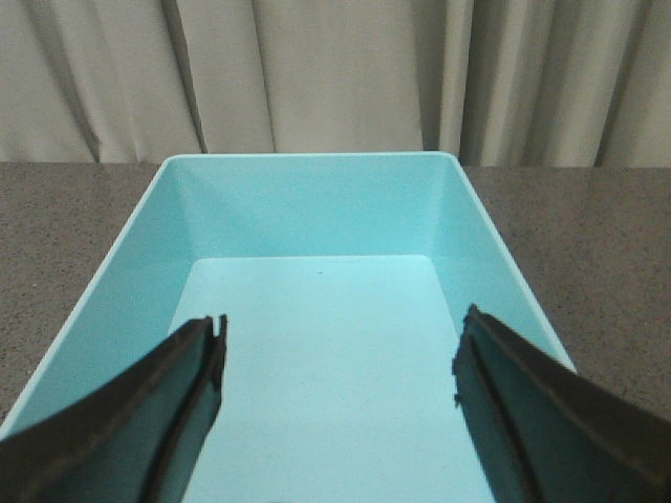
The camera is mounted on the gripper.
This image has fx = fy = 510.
Would you say the point at <648, 439> or the point at <329, 177> is farther from the camera? the point at <329, 177>
the point at <542, 36> vs the point at <42, 460>, which is further away the point at <542, 36>
The point at <648, 439> and the point at <329, 177>: distance in centimeters? 37.6 centimetres
